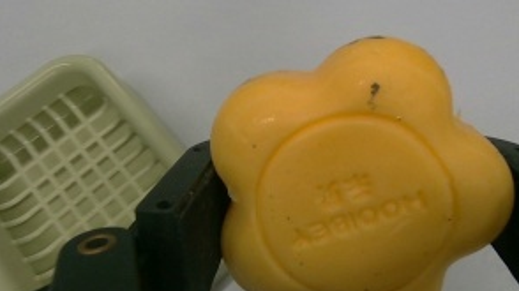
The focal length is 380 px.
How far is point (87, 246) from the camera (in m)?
0.066
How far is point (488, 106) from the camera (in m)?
0.196
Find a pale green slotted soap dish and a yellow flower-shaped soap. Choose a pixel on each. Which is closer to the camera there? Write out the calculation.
Pale green slotted soap dish: pixel (55, 159), depth ~ 17.6 cm
Yellow flower-shaped soap: pixel (368, 180), depth ~ 6.8 cm
Depths: 6.8 < 17.6
Closer to the camera: yellow flower-shaped soap
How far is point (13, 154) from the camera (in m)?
0.178
